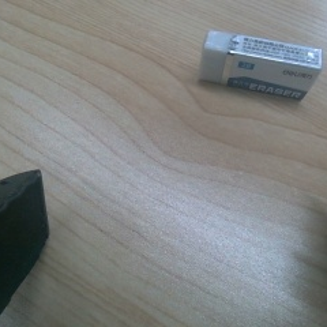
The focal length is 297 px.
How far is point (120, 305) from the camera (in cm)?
8.7
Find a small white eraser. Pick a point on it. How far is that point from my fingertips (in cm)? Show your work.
Where the fingertips would meet: pixel (187, 186), depth ≈ 11.2 cm
Small white eraser: pixel (262, 66), depth ≈ 10.9 cm
Ahead = object depth - fingertip depth = 10.9 - 11.2 = -0.3 cm
Right of the fingertips ≈ 2.7 cm
Down from the fingertips ≈ -4.5 cm
Straight-line distance = √(ahead² + right² + down²) = √((-0.3)² + 2.7² + (-4.5)²) = 5.3 cm
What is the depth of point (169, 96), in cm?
12.1
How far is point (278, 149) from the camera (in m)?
0.110
